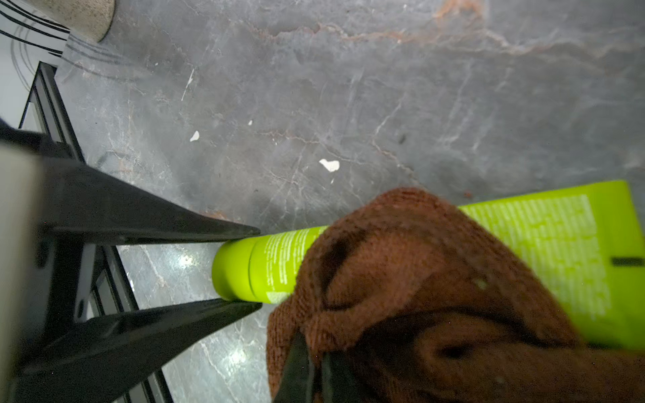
Between the point at [172, 371] and the point at [380, 138], the one more in the foreground is the point at [380, 138].
Between the tube near [558, 240] and the point at [503, 85], the one more in the foreground is the tube near [558, 240].
Between the point at [266, 79] and the point at [302, 273], the one more in the foreground is the point at [302, 273].
Between the point at [540, 148] and the point at [190, 356], the one more in the foreground is the point at [540, 148].
The distance separating the point at [266, 79] and the tube near [558, 240] is roughly 0.15 m.
The distance of the point at [380, 138] from the point at [503, 85] is about 0.05 m.
The straight-line distance between the point at [540, 148] and the point at [172, 371] is 0.24 m.
